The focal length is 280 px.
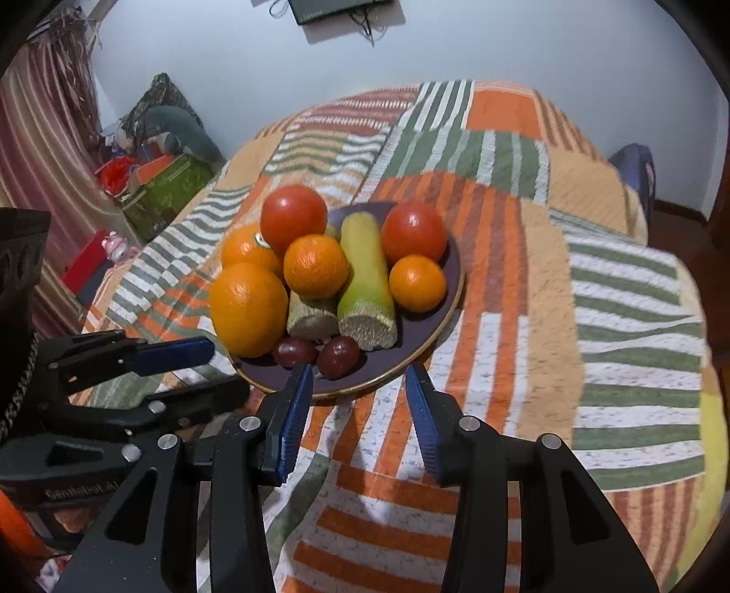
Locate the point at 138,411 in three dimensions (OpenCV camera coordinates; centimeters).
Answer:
(-8.4, 4.2, 7.8)

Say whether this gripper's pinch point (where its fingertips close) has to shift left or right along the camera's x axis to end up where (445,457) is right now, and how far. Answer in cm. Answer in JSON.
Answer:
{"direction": "right", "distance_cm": 2.4}

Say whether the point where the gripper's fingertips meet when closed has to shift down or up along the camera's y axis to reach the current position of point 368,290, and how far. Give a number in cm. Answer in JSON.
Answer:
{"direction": "up", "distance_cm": 4.3}

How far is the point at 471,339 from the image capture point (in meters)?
0.156

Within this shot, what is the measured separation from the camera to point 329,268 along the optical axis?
15.3 cm

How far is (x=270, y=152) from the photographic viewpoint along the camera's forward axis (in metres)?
0.417

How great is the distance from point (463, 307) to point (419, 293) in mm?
36

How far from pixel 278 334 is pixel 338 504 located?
0.110 m

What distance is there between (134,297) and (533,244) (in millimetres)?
463

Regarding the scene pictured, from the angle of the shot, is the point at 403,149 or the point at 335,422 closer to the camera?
the point at 335,422

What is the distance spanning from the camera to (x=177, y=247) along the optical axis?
360 millimetres

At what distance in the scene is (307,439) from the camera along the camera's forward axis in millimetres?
147

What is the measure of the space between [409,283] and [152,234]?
5.605 feet

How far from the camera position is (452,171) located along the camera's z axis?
0.270m

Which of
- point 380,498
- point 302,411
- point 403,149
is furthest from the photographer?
point 403,149

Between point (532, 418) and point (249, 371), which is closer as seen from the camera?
point (532, 418)

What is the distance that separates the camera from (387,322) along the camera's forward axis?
0.148 metres

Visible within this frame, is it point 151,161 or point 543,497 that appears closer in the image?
point 543,497

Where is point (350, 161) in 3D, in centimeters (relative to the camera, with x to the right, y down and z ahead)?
(-0.9, -18.4, 33.6)

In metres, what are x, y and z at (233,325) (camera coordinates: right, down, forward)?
(-0.076, 0.014, 0.163)

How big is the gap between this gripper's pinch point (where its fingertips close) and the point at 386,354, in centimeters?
3.5

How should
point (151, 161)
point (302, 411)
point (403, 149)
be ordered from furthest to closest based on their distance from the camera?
point (151, 161)
point (403, 149)
point (302, 411)

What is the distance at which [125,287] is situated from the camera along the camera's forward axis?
0.991 ft

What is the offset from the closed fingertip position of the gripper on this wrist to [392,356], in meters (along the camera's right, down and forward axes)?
(0.019, -0.006, 0.025)

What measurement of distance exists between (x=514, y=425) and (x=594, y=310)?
0.324 feet

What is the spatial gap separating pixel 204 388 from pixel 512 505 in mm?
154

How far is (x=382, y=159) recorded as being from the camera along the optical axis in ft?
1.096
